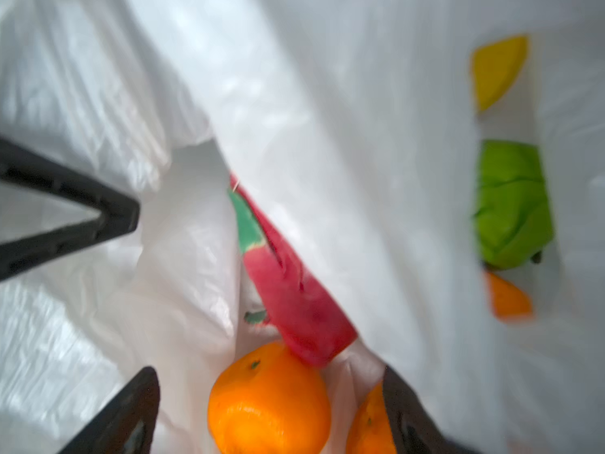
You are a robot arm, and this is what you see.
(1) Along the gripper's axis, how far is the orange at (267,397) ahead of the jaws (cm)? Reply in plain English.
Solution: Measured along the approach axis, the fingertips are short of the orange at (267,397) by 2.9 centimetres.
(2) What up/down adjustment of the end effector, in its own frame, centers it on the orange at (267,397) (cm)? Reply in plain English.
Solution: The TCP, moving up or down in the gripper's own frame to center on the orange at (267,397), needs to go 5.8 centimetres down.
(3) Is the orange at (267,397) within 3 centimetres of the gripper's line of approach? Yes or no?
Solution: No.
